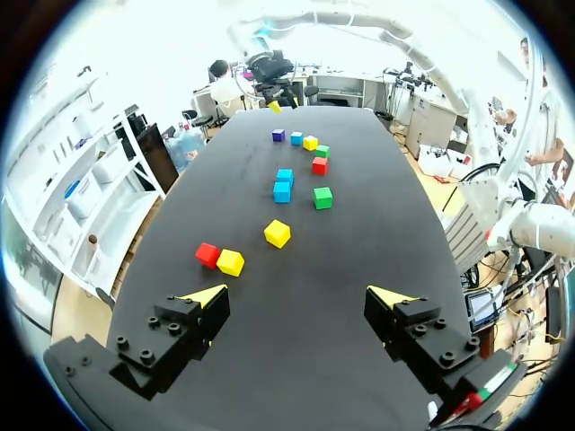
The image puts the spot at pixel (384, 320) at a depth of 0.077 metres.
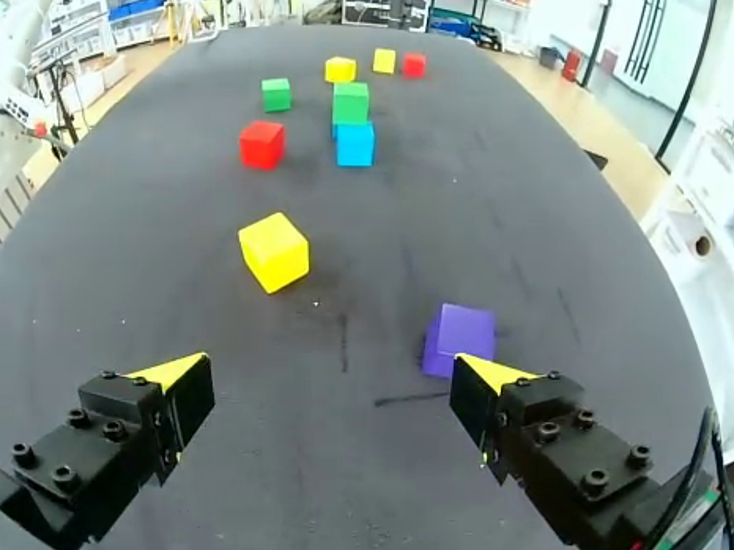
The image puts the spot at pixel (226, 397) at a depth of 0.155 metres.
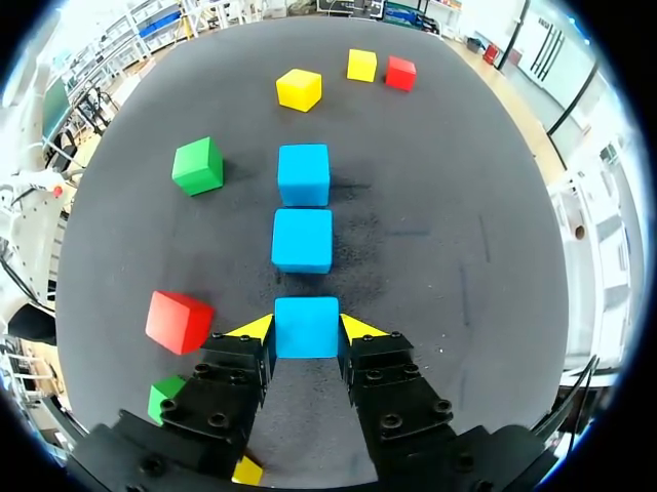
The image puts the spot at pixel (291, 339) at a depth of 0.088 metres.
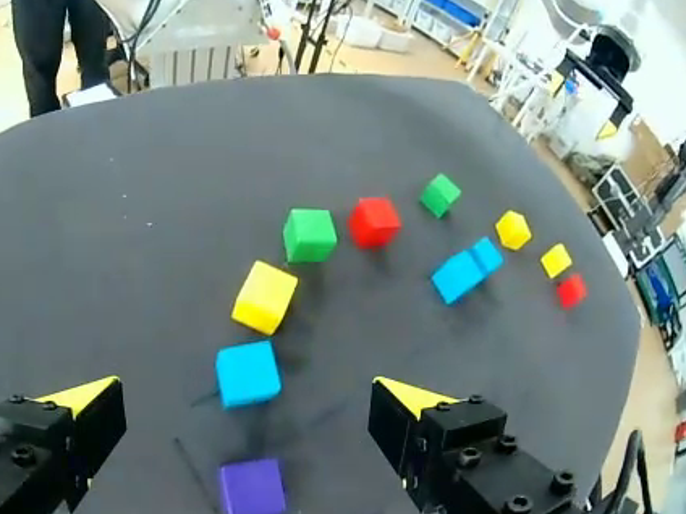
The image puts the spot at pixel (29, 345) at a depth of 0.146 metres.
